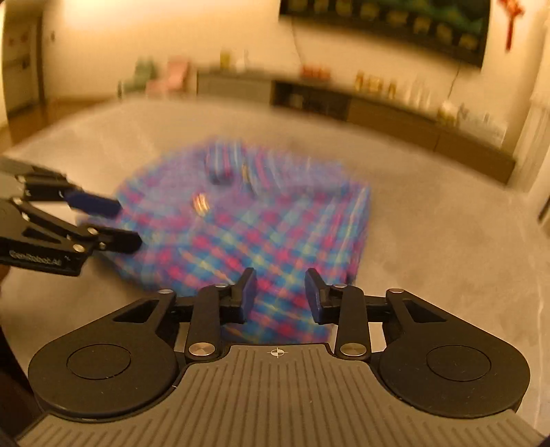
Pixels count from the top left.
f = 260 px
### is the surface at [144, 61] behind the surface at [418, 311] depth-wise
yep

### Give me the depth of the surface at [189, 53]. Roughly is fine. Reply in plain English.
The surface at [189, 53] is at a depth of 6ft.

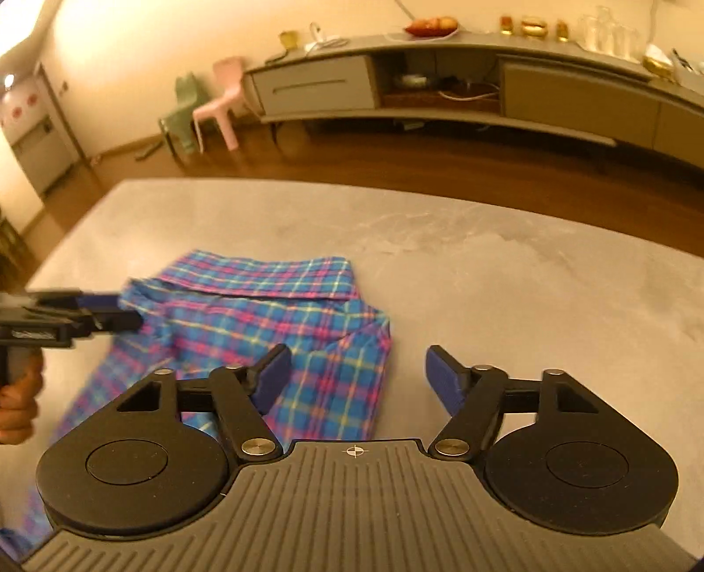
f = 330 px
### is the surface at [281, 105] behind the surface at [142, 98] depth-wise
nope

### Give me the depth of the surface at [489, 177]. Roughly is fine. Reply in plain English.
The surface at [489, 177] is at a depth of 4ft.

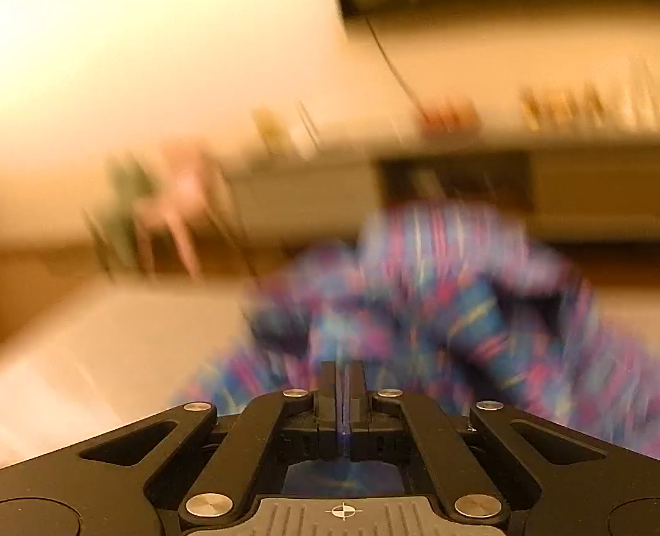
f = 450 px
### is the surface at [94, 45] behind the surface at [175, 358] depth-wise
yep

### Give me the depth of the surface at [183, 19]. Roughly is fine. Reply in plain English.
The surface at [183, 19] is at a depth of 6ft.

